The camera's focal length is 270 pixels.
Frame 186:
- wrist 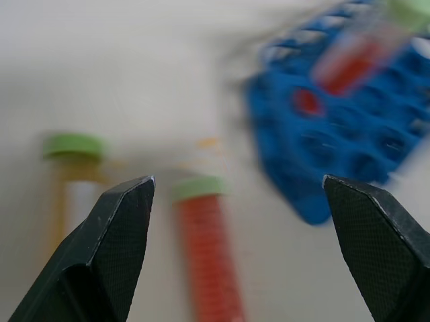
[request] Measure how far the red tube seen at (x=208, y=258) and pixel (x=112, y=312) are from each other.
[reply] It comes to 10.4 cm.
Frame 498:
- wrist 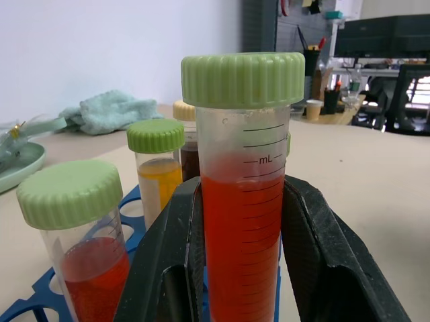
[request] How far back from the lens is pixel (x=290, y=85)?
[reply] 6.7 cm or so.
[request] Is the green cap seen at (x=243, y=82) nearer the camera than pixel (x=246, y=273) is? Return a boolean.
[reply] true
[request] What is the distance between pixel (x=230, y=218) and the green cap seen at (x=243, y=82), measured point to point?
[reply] 4.0 cm or so.
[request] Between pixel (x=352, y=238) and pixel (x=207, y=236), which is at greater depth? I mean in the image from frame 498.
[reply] Looks like pixel (x=207, y=236).
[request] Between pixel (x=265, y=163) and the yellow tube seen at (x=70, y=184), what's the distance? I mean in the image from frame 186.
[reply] About 13.7 cm.
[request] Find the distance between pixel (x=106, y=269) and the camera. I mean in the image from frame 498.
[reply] Roughly 11.4 cm.
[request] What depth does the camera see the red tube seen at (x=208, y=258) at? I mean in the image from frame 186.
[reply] I'd estimate 16.3 cm.
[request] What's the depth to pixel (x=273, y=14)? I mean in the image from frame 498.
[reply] Roughly 102.5 cm from the viewpoint.
